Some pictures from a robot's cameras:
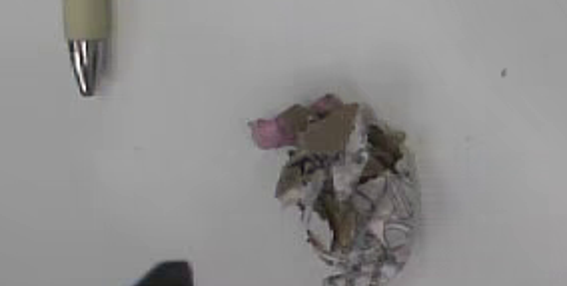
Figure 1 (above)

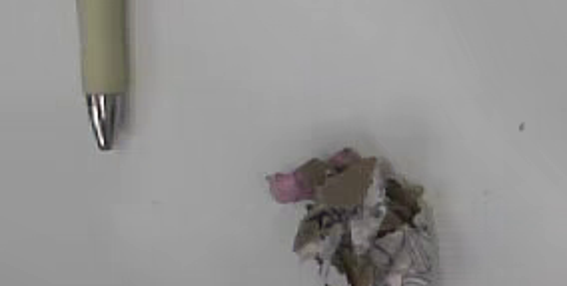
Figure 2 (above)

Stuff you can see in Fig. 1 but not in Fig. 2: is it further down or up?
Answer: down
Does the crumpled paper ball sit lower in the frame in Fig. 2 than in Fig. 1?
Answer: yes
